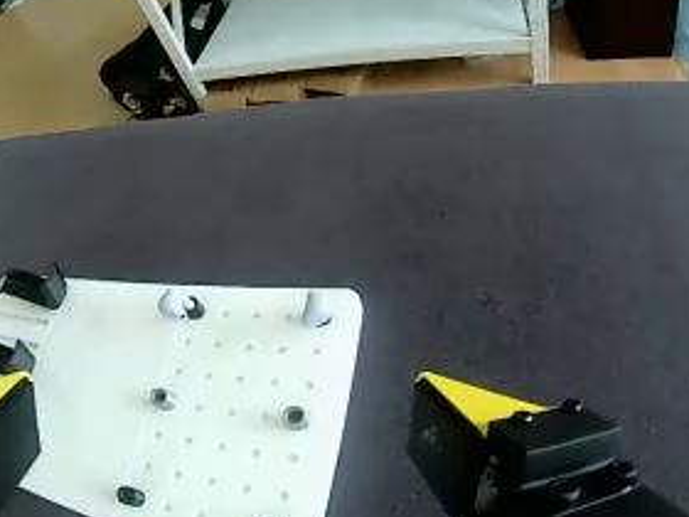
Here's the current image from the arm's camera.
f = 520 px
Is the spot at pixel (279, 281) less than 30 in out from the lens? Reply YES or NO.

YES

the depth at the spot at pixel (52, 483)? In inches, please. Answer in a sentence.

Along the camera's viewing axis, the spot at pixel (52, 483) is 10.2 in out.

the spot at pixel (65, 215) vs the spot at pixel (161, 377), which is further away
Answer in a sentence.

In terms of distance to the camera, between the spot at pixel (65, 215) and the spot at pixel (161, 377) the larger belongs to the spot at pixel (65, 215).

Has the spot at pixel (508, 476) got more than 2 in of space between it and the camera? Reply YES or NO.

YES

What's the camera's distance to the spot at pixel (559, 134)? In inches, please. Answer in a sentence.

The camera is separated from the spot at pixel (559, 134) by 13.2 in.

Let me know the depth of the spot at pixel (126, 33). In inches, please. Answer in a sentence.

The z-distance from the camera to the spot at pixel (126, 33) is 88.5 in.

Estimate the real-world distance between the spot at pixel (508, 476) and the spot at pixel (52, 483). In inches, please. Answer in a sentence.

The straight-line distance between the spot at pixel (508, 476) and the spot at pixel (52, 483) is 11.3 in.

